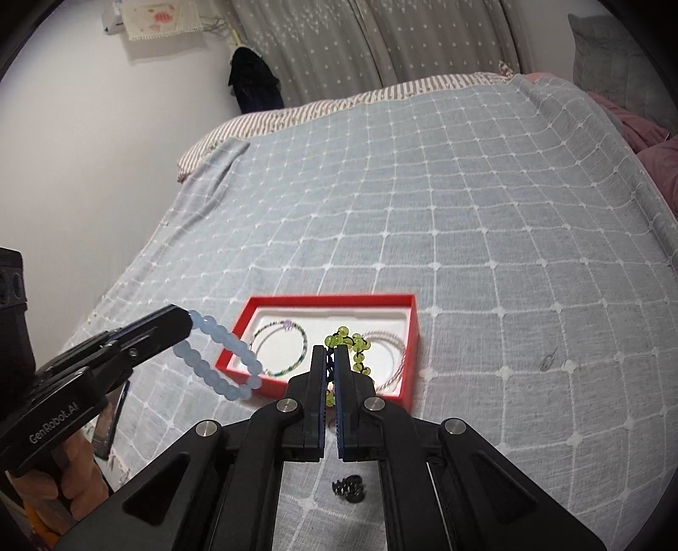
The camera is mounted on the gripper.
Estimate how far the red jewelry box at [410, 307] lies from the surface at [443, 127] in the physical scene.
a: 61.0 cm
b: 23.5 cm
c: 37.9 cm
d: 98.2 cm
a
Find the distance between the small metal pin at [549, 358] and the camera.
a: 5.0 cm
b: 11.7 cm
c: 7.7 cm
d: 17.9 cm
d
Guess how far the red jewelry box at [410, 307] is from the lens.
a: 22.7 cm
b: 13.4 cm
a
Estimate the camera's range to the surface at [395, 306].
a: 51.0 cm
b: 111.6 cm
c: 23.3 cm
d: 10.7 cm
c
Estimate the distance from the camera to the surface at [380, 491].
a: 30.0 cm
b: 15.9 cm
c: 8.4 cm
b
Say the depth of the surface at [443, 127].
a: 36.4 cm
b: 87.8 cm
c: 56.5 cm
c
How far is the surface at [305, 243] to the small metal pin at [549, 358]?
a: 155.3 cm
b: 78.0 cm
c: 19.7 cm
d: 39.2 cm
d
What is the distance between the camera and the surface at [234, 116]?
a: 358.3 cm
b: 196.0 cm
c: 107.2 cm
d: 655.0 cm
b
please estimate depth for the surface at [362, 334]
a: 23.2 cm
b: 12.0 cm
a
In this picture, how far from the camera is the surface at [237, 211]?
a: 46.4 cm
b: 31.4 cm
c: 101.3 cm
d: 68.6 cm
d
